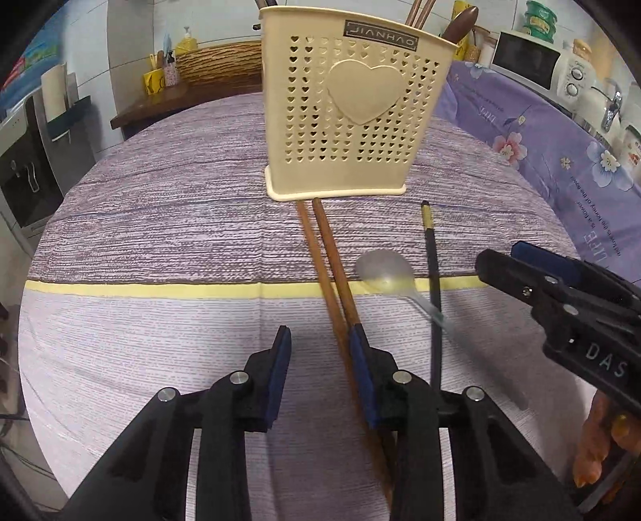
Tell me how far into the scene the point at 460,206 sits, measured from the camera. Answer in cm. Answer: ~22.7 centimeters
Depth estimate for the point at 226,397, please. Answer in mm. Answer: ~68 millimeters
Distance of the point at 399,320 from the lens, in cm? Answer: ~14.3 centimeters
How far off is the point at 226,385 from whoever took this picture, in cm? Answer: ~7.4 centimeters
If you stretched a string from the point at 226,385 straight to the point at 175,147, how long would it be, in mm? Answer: ~324 millimeters
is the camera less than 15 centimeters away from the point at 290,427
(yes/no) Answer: yes
